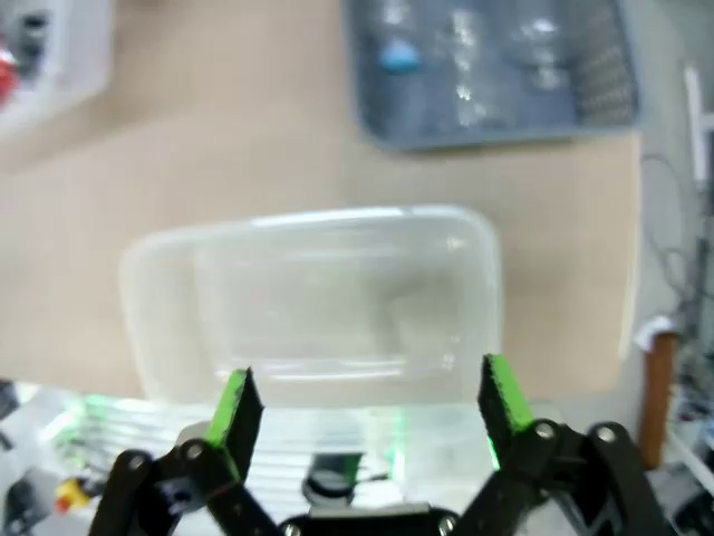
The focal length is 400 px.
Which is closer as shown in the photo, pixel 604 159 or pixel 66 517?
pixel 604 159

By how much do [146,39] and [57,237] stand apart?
11.14 inches

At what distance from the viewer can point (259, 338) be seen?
0.43 meters

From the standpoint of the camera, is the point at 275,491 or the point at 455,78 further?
the point at 275,491

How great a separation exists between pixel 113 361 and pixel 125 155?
268mm

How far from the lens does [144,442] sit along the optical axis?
0.66 meters

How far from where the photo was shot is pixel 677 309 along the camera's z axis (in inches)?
47.38

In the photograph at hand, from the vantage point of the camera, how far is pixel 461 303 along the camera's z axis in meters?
0.40

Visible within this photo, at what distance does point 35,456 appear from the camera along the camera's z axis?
1.812 feet

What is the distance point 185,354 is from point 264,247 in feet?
0.55

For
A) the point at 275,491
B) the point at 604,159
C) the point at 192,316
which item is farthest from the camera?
the point at 275,491

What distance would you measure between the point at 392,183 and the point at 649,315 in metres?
1.37

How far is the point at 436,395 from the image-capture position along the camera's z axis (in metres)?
0.43

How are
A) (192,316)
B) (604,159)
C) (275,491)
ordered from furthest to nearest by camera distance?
1. (275,491)
2. (192,316)
3. (604,159)

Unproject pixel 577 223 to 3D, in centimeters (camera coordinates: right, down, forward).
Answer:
(22.5, -5.3, 37.1)

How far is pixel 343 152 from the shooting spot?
382 millimetres

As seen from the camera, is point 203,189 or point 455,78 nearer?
point 455,78

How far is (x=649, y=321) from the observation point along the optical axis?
1.23 meters

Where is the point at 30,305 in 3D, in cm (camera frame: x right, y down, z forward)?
(-49.5, 4.4, 46.9)

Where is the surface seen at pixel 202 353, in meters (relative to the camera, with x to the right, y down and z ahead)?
(-0.181, 0.091, 0.446)

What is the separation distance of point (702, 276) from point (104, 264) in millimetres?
1810

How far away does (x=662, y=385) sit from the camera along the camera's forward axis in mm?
1236

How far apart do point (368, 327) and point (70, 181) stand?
421 millimetres
